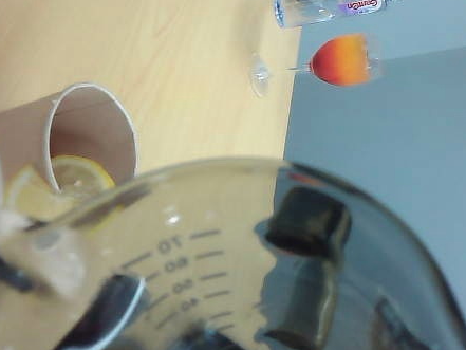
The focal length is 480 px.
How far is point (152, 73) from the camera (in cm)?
49.5
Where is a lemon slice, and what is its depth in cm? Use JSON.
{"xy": [80, 178], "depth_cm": 25.2}
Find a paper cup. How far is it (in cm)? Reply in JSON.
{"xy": [84, 121], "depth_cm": 30.1}
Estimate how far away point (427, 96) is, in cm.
217.2
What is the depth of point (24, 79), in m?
0.344
